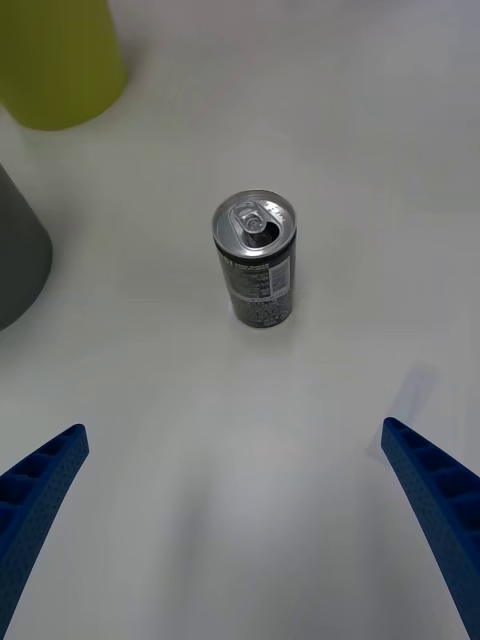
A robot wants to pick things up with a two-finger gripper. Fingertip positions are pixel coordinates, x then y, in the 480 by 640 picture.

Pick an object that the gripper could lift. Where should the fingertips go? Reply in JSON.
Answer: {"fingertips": [[204, 257], [312, 242]]}

